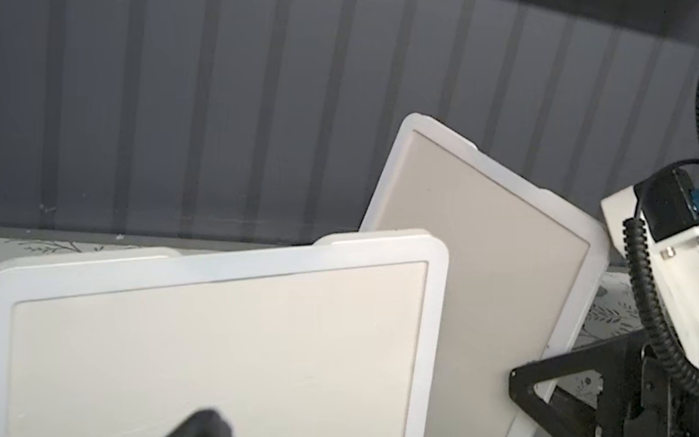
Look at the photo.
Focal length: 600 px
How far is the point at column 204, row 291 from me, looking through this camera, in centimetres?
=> That's 24.4 centimetres.
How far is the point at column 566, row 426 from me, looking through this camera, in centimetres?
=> That's 30.6 centimetres.
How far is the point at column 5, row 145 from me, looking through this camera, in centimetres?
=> That's 59.8 centimetres.
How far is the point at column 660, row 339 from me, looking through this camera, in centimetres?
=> That's 23.5 centimetres.
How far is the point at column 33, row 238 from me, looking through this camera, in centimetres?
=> That's 61.1 centimetres.
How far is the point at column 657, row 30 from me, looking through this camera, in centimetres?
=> That's 58.0 centimetres.
